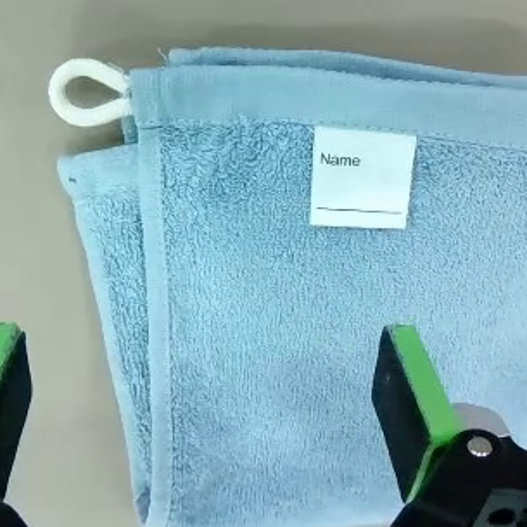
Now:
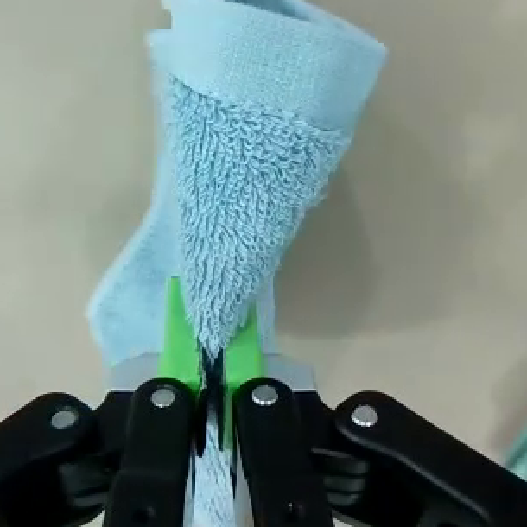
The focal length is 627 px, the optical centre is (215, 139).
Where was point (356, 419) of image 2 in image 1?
on the gripper
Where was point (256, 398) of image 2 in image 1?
on the gripper
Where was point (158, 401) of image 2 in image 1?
on the gripper
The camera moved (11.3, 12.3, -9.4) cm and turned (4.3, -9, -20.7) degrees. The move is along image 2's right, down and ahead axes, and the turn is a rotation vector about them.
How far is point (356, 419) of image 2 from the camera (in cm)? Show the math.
In image 1: it moves with the camera, so can't triangulate
Estimated depth ≈ 9.8 cm
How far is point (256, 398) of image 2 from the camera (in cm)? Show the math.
In image 1: it moves with the camera, so can't triangulate
Estimated depth ≈ 10.3 cm
